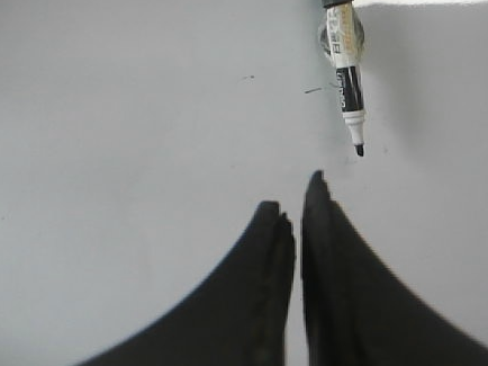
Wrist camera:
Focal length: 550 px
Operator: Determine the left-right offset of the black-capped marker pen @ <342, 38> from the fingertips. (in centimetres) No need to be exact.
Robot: Roughly 3 centimetres right.
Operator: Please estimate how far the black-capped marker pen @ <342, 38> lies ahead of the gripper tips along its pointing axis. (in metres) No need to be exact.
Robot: 0.24 metres along the approach axis.
